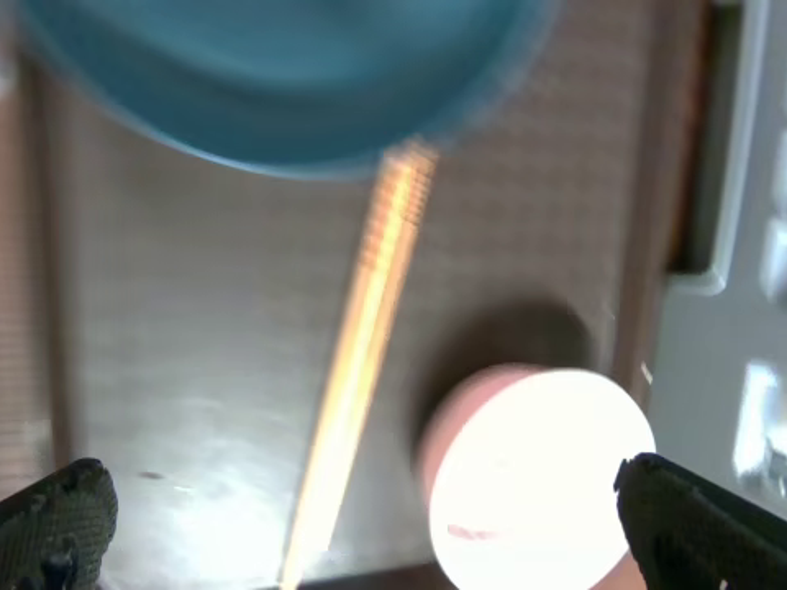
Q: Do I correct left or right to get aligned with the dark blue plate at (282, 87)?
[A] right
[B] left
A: B
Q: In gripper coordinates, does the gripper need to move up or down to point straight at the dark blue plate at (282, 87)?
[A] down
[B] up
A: B
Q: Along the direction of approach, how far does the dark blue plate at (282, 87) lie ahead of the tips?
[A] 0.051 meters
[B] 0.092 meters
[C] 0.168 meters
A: C
